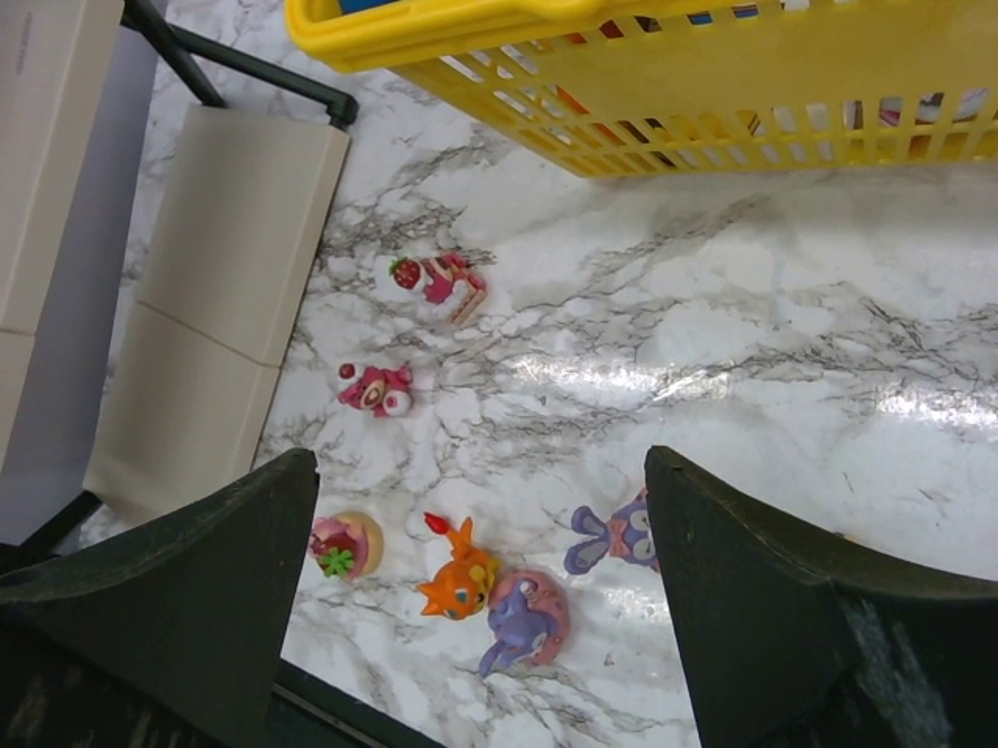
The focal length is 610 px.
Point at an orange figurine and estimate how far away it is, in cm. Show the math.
Pixel: (459, 591)
Opposite edges: (455, 619), (463, 523)
Span in pixels = √((463 - 455)² + (619 - 523)²) = 96 px
Actual span ≈ 6.5 cm
Distance from the camera = focal length · actual span / span in pixels = 610 · 6.5 / 96 = 41.3 cm
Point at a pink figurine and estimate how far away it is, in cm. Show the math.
Pixel: (379, 390)
Opposite edges: (341, 389), (409, 392)
Span in pixels = √((409 - 341)² + (392 - 389)²) = 68 px
Actual span ≈ 5.4 cm
Distance from the camera = focal length · actual span / span in pixels = 610 · 5.4 / 68 = 48.4 cm
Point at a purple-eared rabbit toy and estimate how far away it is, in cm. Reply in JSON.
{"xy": [626, 536], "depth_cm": 36.0}
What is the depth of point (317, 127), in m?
0.56
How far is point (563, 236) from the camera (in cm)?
45.6
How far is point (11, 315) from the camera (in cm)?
39.6
